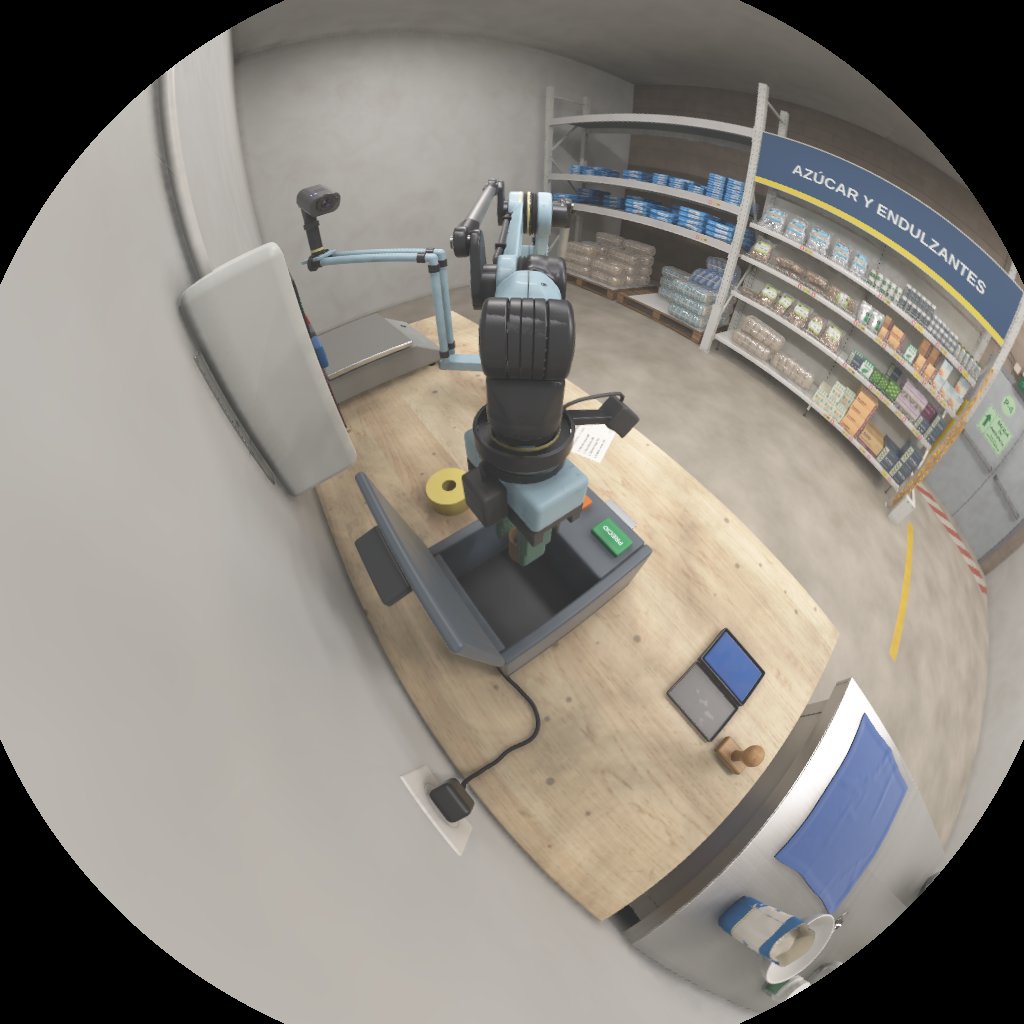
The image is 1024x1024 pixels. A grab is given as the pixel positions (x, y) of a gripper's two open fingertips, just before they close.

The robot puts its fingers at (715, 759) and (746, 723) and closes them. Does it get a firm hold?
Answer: No

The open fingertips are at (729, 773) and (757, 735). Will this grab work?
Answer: Yes

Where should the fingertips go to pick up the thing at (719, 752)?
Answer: [[730, 775], [758, 736]]

